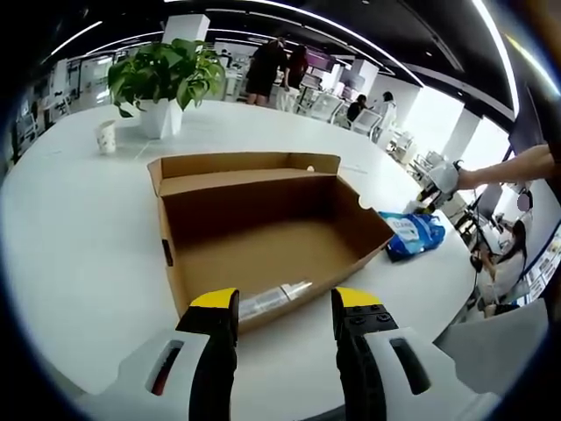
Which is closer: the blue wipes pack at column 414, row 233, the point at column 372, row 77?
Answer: the blue wipes pack at column 414, row 233
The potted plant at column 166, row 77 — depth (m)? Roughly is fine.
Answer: ~0.28m
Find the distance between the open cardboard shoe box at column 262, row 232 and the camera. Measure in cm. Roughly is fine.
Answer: ~29cm
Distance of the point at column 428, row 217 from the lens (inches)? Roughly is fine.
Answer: ~17in
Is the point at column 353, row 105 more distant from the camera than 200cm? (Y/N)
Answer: Y
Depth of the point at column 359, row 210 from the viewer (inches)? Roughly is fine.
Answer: ~12in
